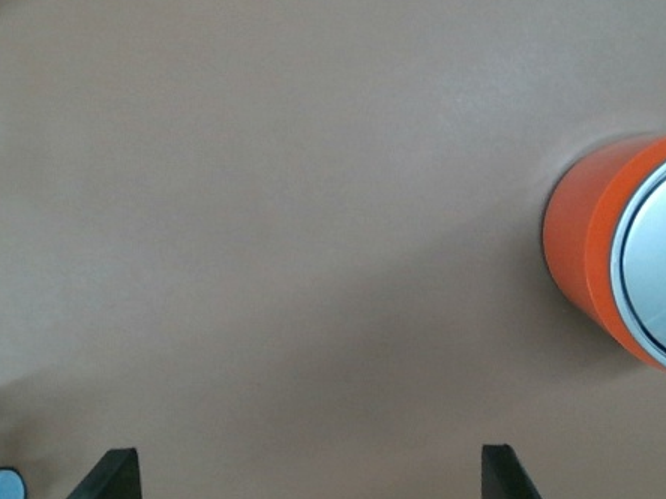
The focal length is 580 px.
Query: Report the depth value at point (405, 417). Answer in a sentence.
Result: The distance from the camera to point (405, 417) is 0.617 meters.
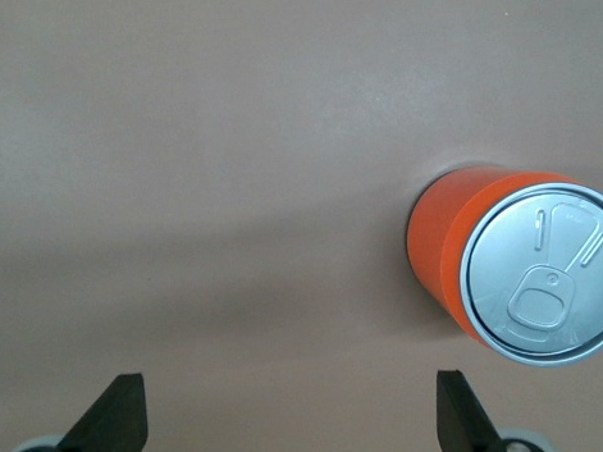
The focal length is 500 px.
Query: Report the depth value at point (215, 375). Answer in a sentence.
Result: The distance from the camera to point (215, 375) is 0.663 meters.
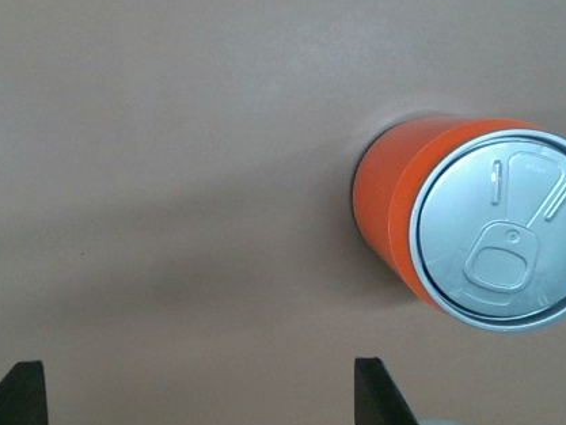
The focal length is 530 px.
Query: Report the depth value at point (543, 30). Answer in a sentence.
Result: The distance from the camera to point (543, 30) is 0.600 meters.
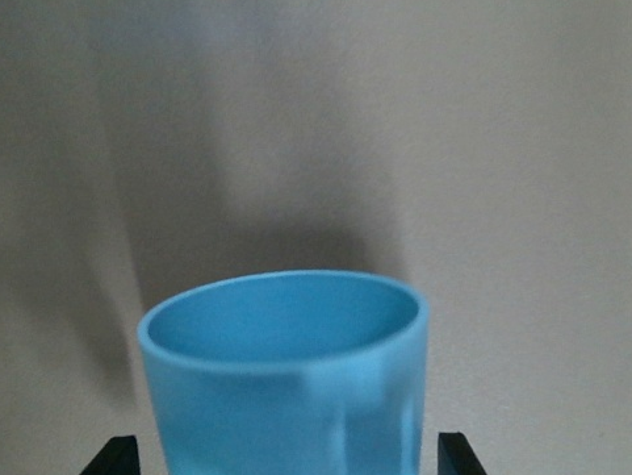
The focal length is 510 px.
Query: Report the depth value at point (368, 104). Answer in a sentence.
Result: The distance from the camera to point (368, 104) is 0.184 meters.
